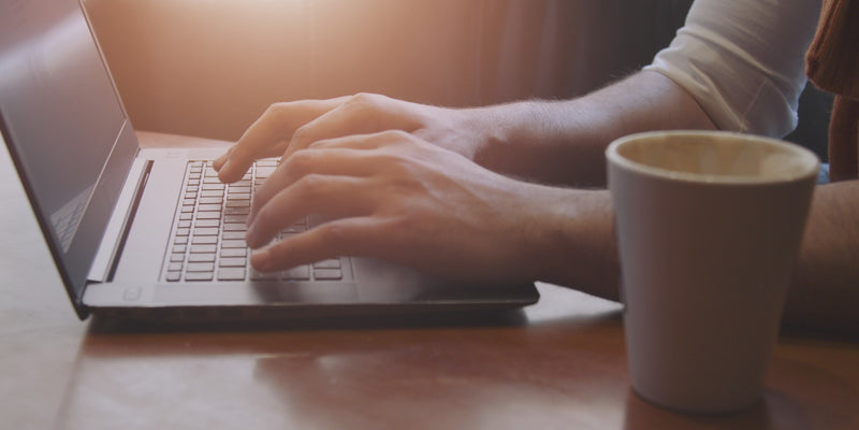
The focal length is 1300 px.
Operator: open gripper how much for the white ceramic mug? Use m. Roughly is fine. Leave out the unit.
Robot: 0.07
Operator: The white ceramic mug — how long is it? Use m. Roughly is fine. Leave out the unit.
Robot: 0.12
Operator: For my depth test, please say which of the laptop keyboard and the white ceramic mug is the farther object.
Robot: laptop keyboard
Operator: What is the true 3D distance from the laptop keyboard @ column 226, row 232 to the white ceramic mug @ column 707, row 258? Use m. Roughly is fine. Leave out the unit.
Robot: 0.30
